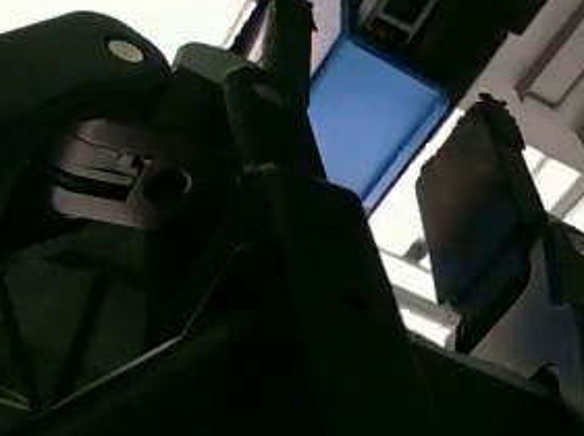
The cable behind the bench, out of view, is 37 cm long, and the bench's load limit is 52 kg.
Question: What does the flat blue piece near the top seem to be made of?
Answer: It seems to be made of plastic.

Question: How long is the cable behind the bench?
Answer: 37 cm

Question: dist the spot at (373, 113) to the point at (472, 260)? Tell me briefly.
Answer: About 1.2 in, straight-line.

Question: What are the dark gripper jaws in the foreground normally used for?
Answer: They are normally used for grasping and holding objects.

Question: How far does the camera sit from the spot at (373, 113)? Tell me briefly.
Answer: About 5.4 in from the camera.

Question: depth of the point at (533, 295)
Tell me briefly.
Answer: The depth is 4.4 in.

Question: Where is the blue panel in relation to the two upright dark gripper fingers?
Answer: The blue panel is behind and between the two dark gripper fingers.

